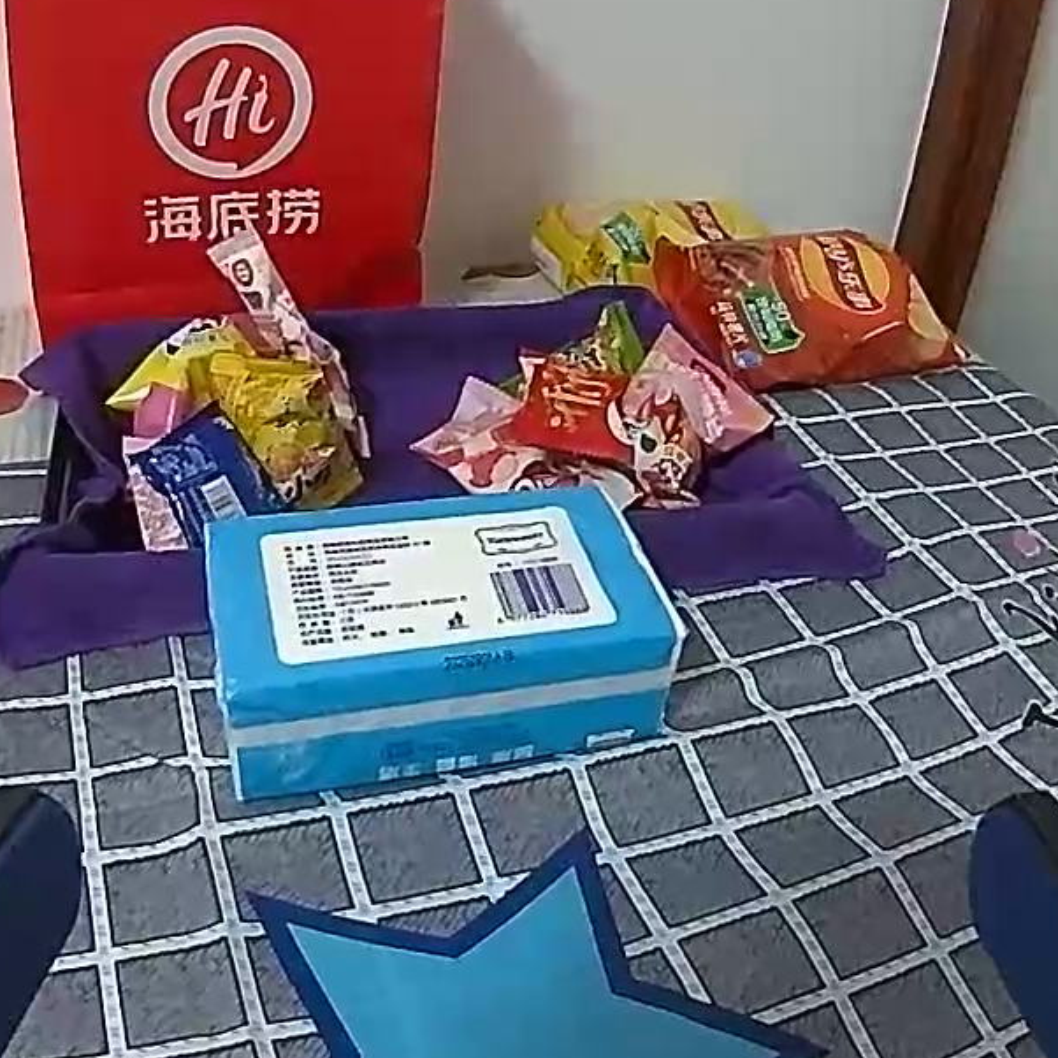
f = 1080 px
right or left: where does the yellow packet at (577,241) have to go to get to the blue-and-white pack?
=> left
Which direction, right or left, would a robot push the purple cloth at (79,584) to get it to the blue-and-white pack?
=> right
width of the blue-and-white pack less than 50 mm? Write 1 for yes and 0 for no.
=> 0
To reach the yellow packet, which way would the red paper bag at (225,44) need to slide across the image, right or left?
=> right
Relative to where the blue-and-white pack is in the frame, is the yellow packet up or down?
=> up
